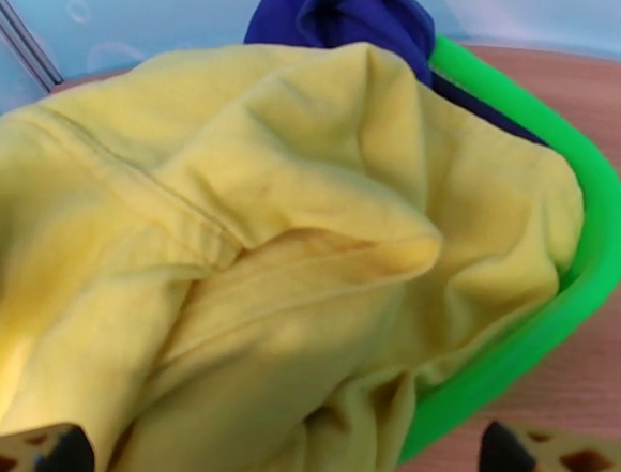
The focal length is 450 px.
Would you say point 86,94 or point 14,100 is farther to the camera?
point 14,100

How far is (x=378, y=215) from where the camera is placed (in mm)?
139

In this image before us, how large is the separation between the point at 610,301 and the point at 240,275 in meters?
0.248

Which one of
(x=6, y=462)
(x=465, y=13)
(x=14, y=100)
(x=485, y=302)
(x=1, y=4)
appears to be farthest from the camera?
(x=14, y=100)

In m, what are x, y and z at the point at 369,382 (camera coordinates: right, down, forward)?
(0.022, 0.053, 0.157)

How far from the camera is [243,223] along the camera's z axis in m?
0.133

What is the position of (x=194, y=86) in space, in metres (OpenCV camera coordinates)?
(-0.044, -0.057, 0.161)

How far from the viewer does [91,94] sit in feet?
0.517

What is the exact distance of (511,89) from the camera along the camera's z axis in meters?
0.238

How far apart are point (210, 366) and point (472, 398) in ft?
0.335

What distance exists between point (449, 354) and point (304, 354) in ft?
0.245

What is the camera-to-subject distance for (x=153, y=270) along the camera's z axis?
0.402ft

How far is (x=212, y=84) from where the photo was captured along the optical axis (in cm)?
16.2

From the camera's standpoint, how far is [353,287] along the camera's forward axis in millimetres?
137

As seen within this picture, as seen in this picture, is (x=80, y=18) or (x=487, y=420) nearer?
(x=487, y=420)

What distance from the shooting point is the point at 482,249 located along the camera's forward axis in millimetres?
201

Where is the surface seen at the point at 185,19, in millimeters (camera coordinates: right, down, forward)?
(-163, -288, 533)

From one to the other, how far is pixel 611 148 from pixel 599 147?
13mm

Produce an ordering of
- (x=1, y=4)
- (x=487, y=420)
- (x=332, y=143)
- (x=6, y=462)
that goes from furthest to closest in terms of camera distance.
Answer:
(x=1, y=4) > (x=487, y=420) > (x=332, y=143) > (x=6, y=462)

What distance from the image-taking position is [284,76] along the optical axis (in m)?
0.150

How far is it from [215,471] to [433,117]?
0.657ft

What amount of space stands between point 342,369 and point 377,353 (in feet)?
0.110

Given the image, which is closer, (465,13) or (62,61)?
(465,13)
